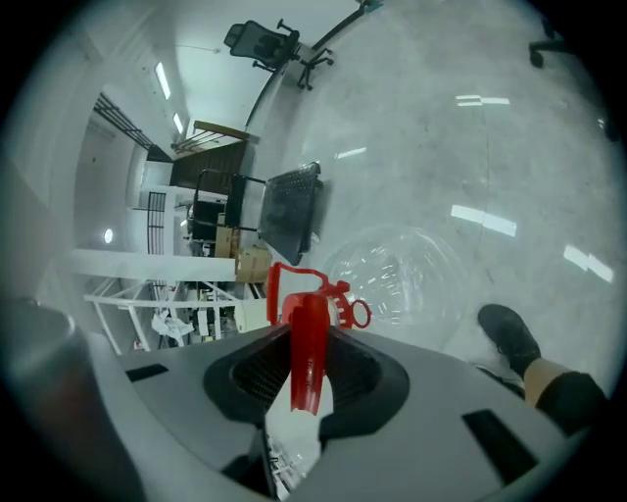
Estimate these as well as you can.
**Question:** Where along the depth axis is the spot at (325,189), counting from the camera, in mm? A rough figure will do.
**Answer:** The camera is 923mm from the spot at (325,189).

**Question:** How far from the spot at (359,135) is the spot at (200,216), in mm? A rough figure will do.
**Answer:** The distance is about 3018mm.

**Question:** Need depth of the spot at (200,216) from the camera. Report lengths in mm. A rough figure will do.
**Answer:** 2470mm from the camera.

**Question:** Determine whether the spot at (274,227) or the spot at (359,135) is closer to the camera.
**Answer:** The spot at (359,135).

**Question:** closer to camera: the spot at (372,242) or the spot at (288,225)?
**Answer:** Going with the spot at (372,242).

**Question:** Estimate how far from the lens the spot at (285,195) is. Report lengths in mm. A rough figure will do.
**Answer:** The spot at (285,195) sits about 1002mm away.

